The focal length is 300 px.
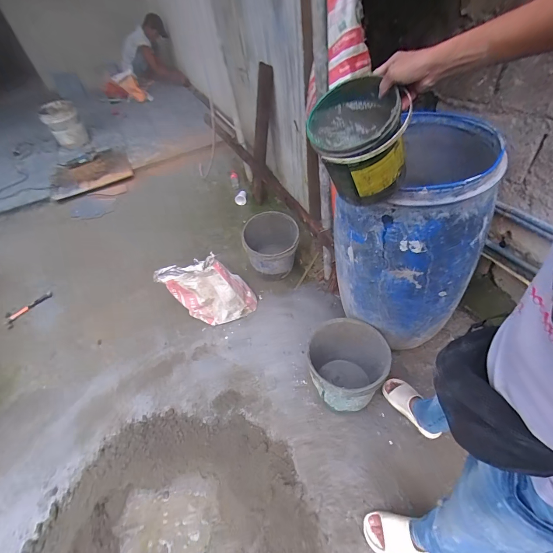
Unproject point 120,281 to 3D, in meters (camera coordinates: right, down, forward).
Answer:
(-0.973, 0.034, 1.867)

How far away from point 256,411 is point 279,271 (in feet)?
2.398

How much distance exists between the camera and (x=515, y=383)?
0.365 m

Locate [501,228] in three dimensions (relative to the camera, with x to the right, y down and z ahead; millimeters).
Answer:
(800, -171, 1068)

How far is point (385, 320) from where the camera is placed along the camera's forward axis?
1117 mm

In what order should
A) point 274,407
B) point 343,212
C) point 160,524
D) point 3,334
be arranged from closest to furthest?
point 343,212
point 160,524
point 274,407
point 3,334

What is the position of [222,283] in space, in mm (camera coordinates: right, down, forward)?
(-265, 33, 1458)

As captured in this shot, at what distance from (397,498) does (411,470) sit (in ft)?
0.377

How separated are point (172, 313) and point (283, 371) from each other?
743 mm

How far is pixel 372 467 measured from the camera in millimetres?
1139

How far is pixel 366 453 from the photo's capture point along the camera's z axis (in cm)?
117.4

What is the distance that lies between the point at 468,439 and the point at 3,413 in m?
1.940

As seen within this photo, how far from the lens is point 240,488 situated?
3.510 ft

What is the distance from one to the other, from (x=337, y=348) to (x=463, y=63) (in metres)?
1.191

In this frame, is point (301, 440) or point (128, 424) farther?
point (128, 424)

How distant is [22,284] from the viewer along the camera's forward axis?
5.894ft

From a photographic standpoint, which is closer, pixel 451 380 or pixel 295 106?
pixel 451 380

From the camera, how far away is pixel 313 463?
1158 mm

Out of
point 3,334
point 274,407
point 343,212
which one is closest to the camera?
point 343,212

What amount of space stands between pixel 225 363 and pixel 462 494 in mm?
1133

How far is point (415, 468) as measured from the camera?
3.685 feet

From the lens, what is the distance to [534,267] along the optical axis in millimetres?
1003

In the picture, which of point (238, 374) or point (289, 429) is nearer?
point (289, 429)
